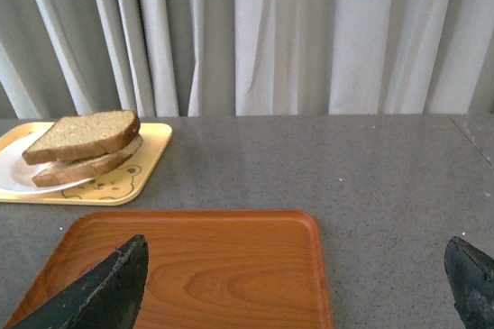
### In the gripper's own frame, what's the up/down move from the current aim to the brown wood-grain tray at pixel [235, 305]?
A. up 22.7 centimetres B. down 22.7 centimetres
B

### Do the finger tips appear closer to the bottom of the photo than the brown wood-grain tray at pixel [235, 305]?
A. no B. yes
A

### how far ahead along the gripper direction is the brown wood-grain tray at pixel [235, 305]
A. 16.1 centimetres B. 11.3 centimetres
A

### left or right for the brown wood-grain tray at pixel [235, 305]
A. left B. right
A

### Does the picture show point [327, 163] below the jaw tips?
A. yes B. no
B

